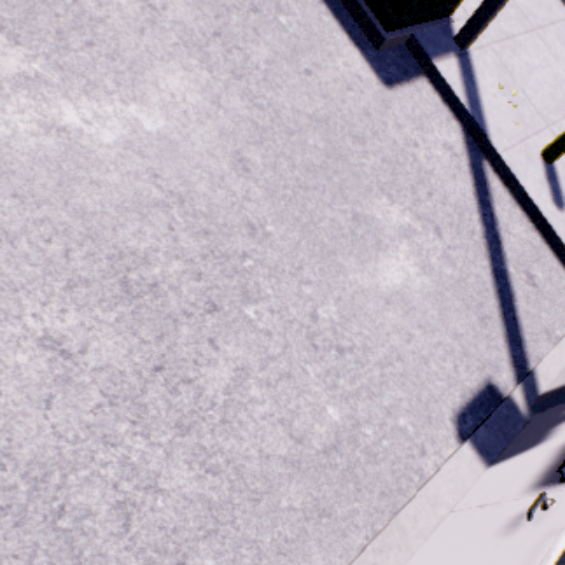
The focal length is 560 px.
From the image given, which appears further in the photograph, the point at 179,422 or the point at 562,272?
the point at 562,272

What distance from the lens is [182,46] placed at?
533cm

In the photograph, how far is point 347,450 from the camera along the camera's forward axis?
4069 mm

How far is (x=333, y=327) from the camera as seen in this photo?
457 centimetres

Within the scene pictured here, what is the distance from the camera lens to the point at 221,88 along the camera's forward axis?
208 inches

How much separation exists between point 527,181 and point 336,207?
2666mm

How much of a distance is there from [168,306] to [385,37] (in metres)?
4.14

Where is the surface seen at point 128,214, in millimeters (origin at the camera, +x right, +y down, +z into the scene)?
(-1109, -452, 4270)

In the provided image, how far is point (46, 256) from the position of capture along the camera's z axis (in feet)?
12.6

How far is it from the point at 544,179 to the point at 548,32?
288 centimetres

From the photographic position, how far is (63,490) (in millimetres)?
3161

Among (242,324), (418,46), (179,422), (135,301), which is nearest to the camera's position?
(179,422)

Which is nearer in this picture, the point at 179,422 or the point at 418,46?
the point at 179,422

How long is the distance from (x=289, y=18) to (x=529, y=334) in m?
3.98

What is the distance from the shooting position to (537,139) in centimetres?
703

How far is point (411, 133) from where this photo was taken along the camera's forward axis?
622 centimetres

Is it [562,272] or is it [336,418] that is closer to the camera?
[336,418]

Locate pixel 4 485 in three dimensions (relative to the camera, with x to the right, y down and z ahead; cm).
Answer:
(-156, 115, 306)

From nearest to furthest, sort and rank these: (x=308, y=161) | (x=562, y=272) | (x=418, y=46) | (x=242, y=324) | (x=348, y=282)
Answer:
(x=242, y=324) → (x=348, y=282) → (x=308, y=161) → (x=562, y=272) → (x=418, y=46)

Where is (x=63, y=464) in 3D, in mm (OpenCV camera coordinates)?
(-1298, 1092, 3235)

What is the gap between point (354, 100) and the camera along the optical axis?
19.8 feet

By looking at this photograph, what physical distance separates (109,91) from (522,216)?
444 centimetres

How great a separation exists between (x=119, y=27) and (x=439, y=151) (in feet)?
10.9
